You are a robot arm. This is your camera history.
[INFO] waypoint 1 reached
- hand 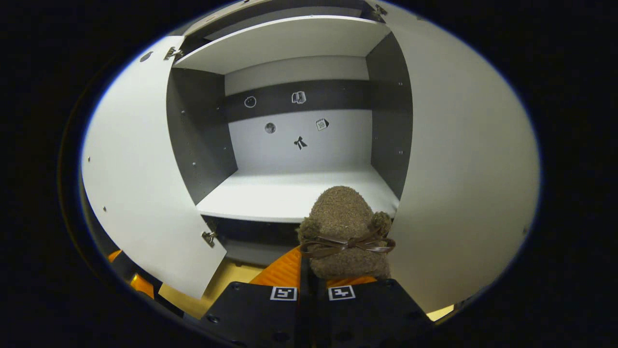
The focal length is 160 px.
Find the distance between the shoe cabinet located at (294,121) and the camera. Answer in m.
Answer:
0.482
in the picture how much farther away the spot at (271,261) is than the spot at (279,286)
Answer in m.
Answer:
0.300
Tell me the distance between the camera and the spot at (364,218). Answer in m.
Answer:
0.138
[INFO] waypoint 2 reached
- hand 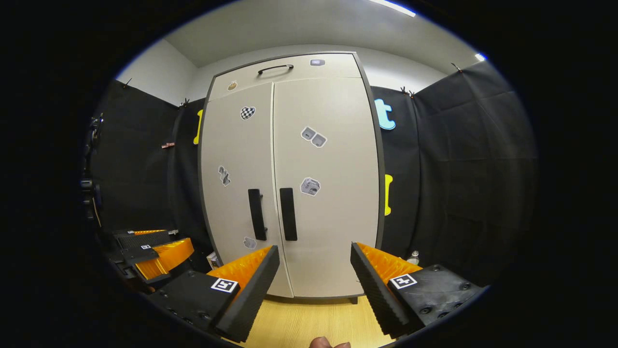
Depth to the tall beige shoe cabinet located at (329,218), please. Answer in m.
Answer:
0.369
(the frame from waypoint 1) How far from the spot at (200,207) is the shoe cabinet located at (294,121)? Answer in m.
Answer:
0.416
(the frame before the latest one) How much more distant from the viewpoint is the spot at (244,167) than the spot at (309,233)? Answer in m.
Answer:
0.457
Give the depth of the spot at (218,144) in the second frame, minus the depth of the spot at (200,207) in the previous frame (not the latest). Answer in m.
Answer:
0.067
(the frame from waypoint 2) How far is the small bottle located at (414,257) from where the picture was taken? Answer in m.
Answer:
0.488
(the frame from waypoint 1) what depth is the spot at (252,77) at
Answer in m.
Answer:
0.405
